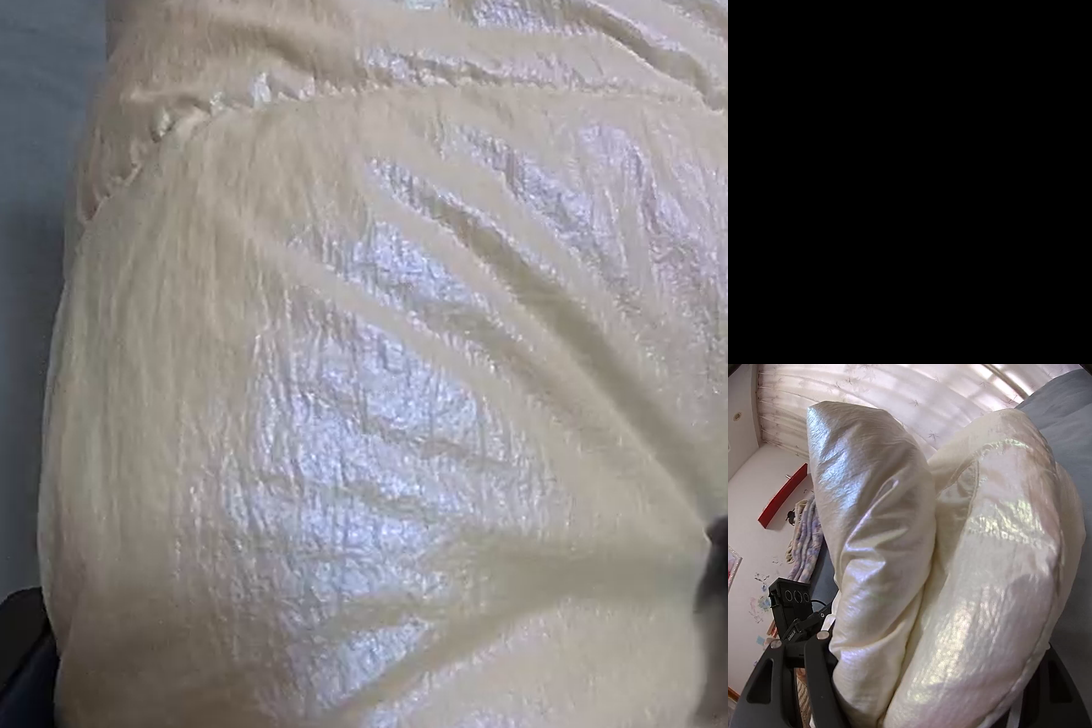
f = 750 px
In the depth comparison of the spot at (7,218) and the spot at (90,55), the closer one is the spot at (7,218).
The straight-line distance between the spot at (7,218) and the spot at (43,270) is 0.04 metres.
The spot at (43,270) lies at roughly 0.36 metres from the camera.
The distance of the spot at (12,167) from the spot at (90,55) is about 0.14 metres.
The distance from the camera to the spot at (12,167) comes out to 0.39 metres.
